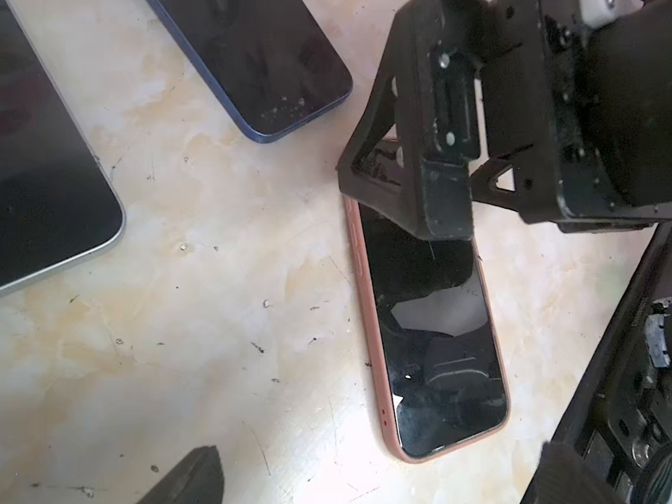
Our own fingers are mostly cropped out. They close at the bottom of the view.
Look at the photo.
**Question:** Along the direction of approach, how far does the phone near <431, 346> lie ahead of the tips? Round it. Reply in plain English.
**Answer:** The gripper's remaining advance to be level with the phone near <431, 346> is 9 cm.

**Question:** Is the phone near <431, 346> positioned to the left or right of the gripper in this frame? Reply in plain English.
**Answer:** The phone near <431, 346> lies to the gripper's right.

